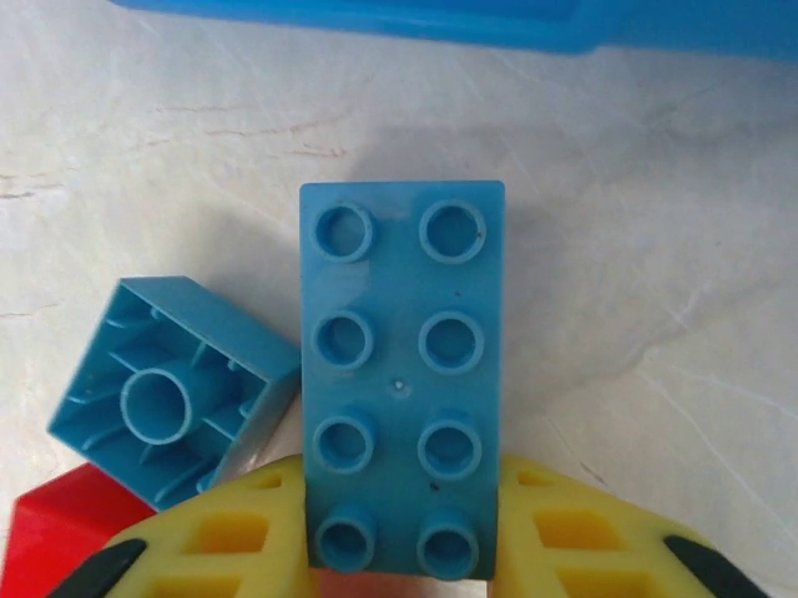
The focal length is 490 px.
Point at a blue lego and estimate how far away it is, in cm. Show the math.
Position in the image: (403, 258)
Endpoints: (402, 183), (402, 573)
Size in the image = 573 - 183 = 390 px
Actual size ~ 6.0 cm
Distance = focal length * actual size / size in the image = 490 * 6.0 / 390 = 7.5 cm
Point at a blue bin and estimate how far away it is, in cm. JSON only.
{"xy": [749, 28], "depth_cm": 8.2}
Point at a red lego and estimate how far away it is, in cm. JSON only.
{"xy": [67, 517], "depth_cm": 7.8}
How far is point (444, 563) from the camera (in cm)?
7.4
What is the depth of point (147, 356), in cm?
8.7
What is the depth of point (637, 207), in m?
0.088
